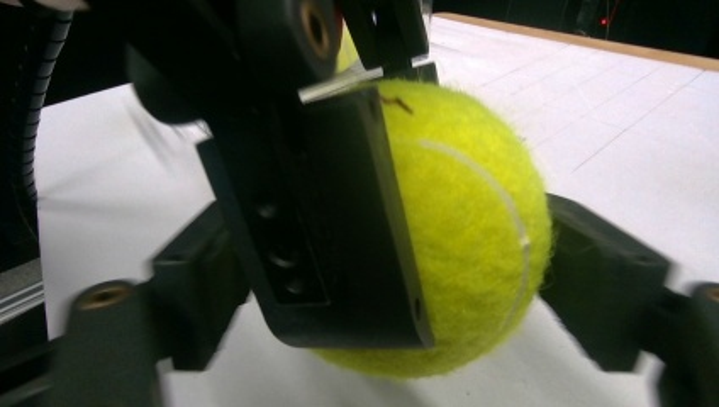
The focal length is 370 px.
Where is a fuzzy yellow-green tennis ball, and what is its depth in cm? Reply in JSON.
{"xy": [468, 177], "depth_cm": 5.3}
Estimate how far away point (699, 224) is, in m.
0.18
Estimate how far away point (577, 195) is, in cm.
20.6
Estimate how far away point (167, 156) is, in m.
0.27
